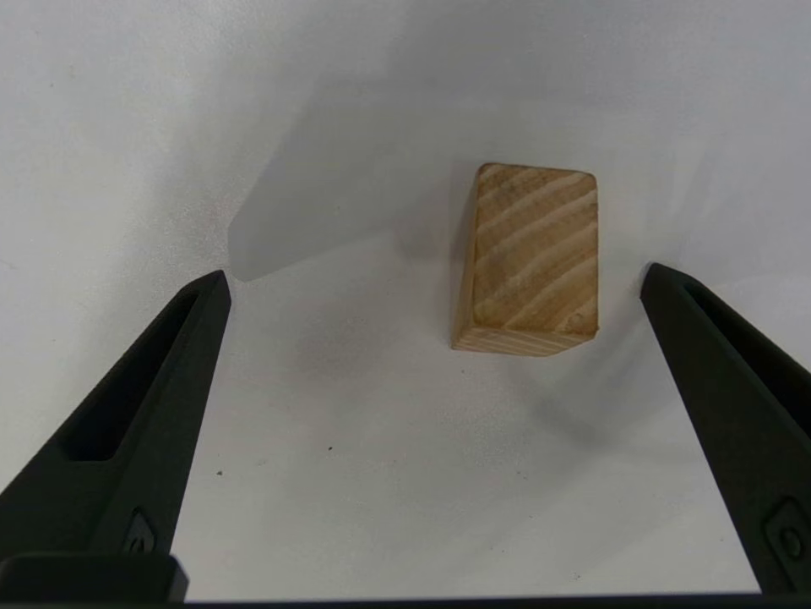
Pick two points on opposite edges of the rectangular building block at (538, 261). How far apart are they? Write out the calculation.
True size ≈ 2.6 cm
Edge pixels: (467, 255), (597, 267)
Size in the image = √((597 - 467)² + (267 - 255)²) = 131 px
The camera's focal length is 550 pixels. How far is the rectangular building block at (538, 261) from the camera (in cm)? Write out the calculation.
Depth = focal length · true size / size in the image = 550 · 2.6 / 131 = 10.9 cm
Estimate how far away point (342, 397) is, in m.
0.151
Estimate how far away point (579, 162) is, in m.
0.113
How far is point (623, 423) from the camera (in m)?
0.152
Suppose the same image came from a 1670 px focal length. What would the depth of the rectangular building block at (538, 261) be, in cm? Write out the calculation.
Depth = focal length · true size / size in the image = 1670 · 2.6 / 131 = 33.1 cm
